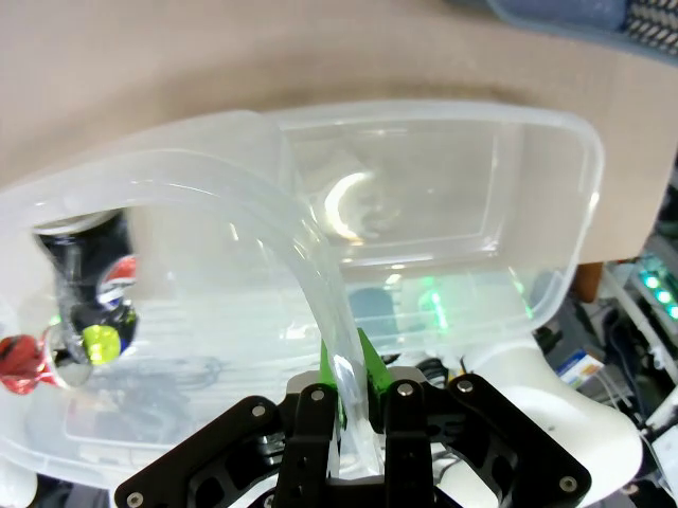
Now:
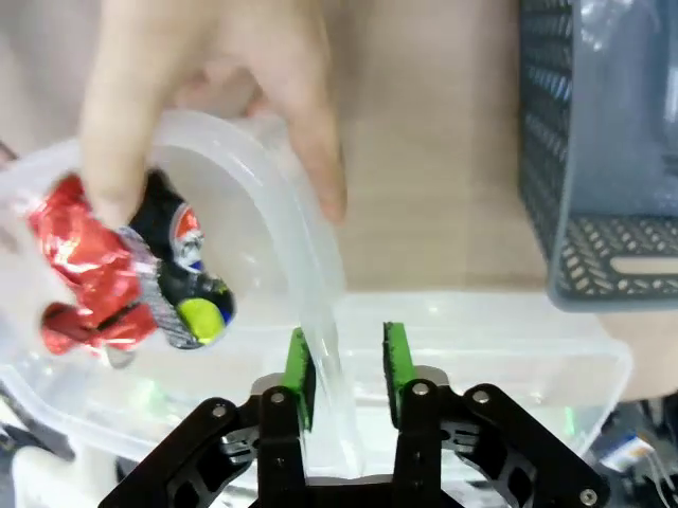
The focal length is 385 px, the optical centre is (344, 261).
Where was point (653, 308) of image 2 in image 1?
[610, 41]
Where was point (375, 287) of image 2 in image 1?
[285, 103]
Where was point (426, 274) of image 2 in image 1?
[342, 81]
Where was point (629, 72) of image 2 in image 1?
out of view
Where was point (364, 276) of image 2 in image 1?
[272, 91]
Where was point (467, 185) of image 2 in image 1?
out of view
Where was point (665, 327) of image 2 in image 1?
[618, 164]
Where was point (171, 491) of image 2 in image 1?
on the gripper
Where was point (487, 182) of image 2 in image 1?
out of view
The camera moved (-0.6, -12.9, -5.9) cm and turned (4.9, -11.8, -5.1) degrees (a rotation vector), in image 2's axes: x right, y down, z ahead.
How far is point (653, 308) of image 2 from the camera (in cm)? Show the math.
Match in image 1: (610, 41)
Lens distortion: too large to triangulate
Depth by eye ≈ 18.8 cm
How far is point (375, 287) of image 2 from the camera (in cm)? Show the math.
Match in image 1: (285, 103)
Lens distortion: too large to triangulate
Depth by eye ≈ 36.5 cm
